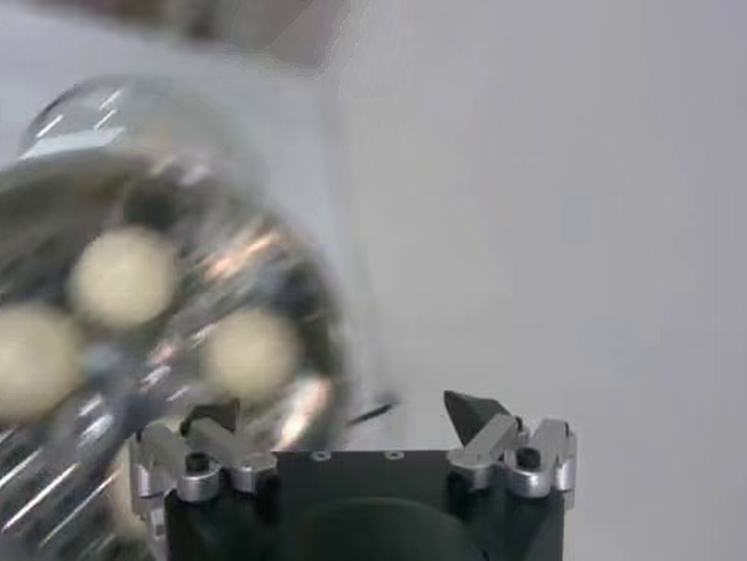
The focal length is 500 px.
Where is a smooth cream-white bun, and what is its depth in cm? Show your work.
Location: (124, 275)
Endpoints: (107, 327), (141, 227)
Span in the image = √((141 - 107)² + (327 - 227)²) = 106 px
True span ≈ 8.4 cm
Distance = focal length × true span / span in the image = 500 × 8.4 / 106 = 39.6 cm
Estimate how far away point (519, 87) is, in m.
0.476
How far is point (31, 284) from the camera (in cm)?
38.1
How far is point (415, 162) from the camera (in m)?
0.615
